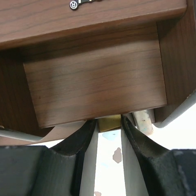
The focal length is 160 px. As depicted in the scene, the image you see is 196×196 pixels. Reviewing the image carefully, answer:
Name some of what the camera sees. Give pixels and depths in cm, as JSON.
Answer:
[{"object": "tan eraser", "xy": [110, 122], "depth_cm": 13.9}]

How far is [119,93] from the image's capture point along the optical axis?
108mm

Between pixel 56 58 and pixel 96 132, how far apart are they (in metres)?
0.062

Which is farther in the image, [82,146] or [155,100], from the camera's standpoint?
[155,100]

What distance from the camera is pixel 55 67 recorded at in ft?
0.358

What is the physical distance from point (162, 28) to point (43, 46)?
0.075 metres

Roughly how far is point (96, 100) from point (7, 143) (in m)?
0.111

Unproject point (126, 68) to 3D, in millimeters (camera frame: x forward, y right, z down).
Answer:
(106, 19, -20)

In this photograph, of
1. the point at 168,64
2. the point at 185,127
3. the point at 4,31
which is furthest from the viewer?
the point at 185,127

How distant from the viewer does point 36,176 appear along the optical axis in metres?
0.036

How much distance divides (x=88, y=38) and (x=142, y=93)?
0.165ft

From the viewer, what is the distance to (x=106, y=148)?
204mm

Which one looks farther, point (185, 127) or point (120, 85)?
point (185, 127)

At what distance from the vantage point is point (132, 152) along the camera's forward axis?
7.0cm

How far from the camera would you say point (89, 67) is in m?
0.108

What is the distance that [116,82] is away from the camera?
0.107 metres

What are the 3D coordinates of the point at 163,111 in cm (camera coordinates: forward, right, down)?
(11.7, 5.0, 1.0)

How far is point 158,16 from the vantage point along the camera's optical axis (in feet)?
0.222
